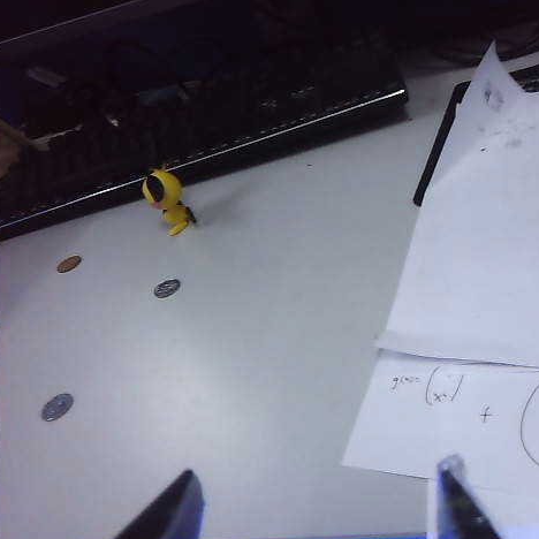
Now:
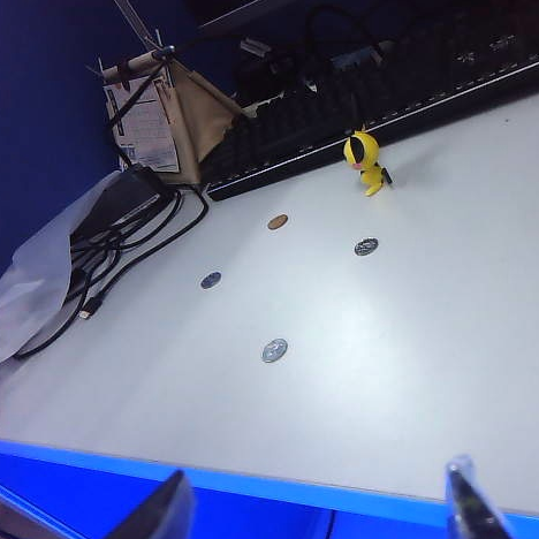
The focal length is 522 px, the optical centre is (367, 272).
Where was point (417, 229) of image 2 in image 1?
[220, 269]
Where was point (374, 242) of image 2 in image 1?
[176, 283]
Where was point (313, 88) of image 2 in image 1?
[115, 122]
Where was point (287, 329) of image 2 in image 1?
[73, 383]
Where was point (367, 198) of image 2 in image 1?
[171, 237]
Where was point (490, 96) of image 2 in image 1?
[291, 142]
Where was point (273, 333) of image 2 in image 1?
[57, 388]
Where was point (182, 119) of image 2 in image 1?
out of view
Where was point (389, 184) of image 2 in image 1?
[194, 223]
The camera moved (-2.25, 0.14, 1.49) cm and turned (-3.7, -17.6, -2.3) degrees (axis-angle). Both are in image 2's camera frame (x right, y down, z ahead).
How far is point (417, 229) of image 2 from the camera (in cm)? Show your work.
Same point in image 1: (220, 269)
Lens distortion: small
Corrected for the turn = (220, 269) rotated by (3.7, 17.6, 2.3) degrees = (385, 233)
Parallax in x = 385 − 417 = -32 px
Pixels from centre = 385 − 367 = 18 px
Depth = (focal length × move right − pixels from centre × move ahead) / parallax = (522 × (-2.25) − 18 × 1.49) / (-32) = (-1174.5 − 26.82) / (-32) = -1201.32 / (-32) = 37.5 cm
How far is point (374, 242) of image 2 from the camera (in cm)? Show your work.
Same point in image 1: (176, 283)
Lens distortion: small
Corrected for the turn = (176, 283) rotated by (3.7, 17.6, 2.3) degrees = (345, 245)
Parallax in x = 345 − 374 = -29 px
Pixels from centre = 345 − 367 = -22 px
Depth = (focal length × move right − pixels from centre × move ahead) / parallax = (522 × (-2.25) − (-22) × 1.49) / (-29) = (-1174.5 − (-32.78)) / (-29) = -1141.72 / (-29) = 39.4 cm
